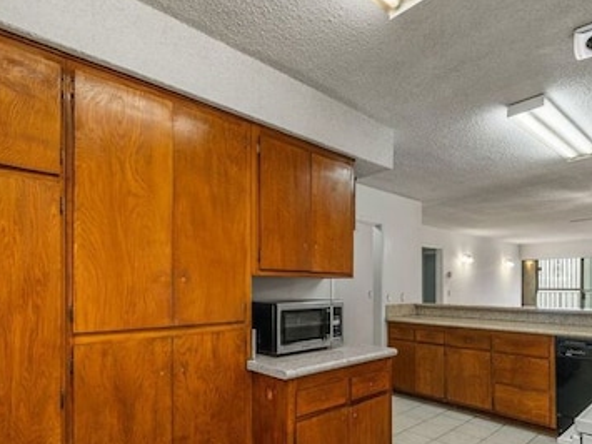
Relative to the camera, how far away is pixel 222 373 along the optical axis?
199cm

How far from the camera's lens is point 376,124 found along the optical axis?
284 cm

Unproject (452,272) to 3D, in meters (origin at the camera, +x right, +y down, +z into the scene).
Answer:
(3.36, 1.09, 7.67)

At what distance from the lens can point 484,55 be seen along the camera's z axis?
77.7 inches

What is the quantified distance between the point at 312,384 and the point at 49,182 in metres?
1.41

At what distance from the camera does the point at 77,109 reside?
178 centimetres

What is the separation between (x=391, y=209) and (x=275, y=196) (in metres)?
2.98

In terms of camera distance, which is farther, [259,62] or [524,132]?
[524,132]

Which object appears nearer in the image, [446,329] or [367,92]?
[367,92]

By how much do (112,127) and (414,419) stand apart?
3.42 metres

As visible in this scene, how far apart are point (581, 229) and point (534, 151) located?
5.43 metres

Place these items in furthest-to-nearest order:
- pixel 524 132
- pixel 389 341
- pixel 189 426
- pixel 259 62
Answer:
pixel 389 341, pixel 524 132, pixel 259 62, pixel 189 426

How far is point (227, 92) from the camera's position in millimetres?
2122

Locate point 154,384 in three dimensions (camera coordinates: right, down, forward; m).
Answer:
(-0.61, 0.74, 1.79)

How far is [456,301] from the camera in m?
7.67

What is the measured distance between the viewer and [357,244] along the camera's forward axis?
4.52 m

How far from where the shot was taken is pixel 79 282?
5.54ft

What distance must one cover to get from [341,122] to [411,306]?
10.5ft

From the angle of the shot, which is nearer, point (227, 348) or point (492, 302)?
point (227, 348)

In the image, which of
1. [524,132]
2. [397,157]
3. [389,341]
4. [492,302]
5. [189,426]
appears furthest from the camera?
[492,302]

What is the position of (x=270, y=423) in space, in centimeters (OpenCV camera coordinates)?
(-11, 103, 189)

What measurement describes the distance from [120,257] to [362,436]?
1558 mm

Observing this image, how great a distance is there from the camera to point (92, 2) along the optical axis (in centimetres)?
180
